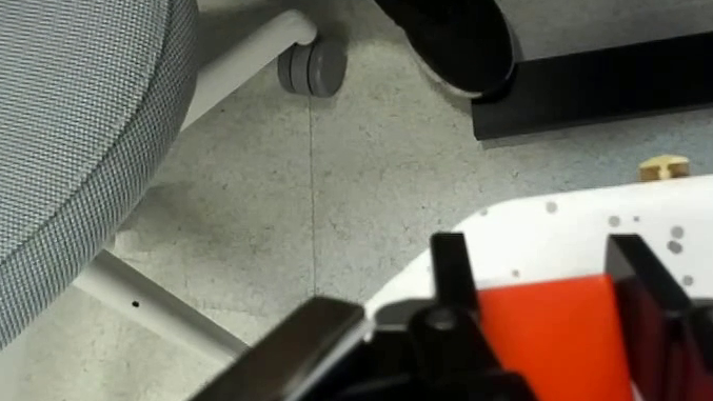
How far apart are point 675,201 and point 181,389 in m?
0.73

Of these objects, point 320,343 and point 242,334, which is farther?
point 242,334

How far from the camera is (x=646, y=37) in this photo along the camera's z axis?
739 millimetres

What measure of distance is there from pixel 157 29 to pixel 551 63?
44.6 centimetres

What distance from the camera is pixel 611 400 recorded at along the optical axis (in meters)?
0.15

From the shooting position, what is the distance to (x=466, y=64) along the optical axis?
0.73 metres

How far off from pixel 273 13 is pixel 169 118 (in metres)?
0.53

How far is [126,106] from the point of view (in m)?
0.37

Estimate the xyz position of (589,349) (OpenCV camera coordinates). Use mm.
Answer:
(47, 30, 153)

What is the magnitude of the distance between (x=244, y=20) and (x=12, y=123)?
550mm

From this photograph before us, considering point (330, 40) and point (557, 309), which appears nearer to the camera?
point (557, 309)

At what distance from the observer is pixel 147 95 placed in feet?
1.24

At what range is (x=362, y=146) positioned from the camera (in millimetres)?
815

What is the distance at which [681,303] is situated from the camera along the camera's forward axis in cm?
13.2

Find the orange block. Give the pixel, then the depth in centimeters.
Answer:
(560,357), 15.3 centimeters

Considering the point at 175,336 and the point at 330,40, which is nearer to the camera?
the point at 175,336

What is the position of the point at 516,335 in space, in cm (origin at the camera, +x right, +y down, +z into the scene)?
(3.3, 2.8, 15.6)

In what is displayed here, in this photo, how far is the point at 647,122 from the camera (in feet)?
2.34
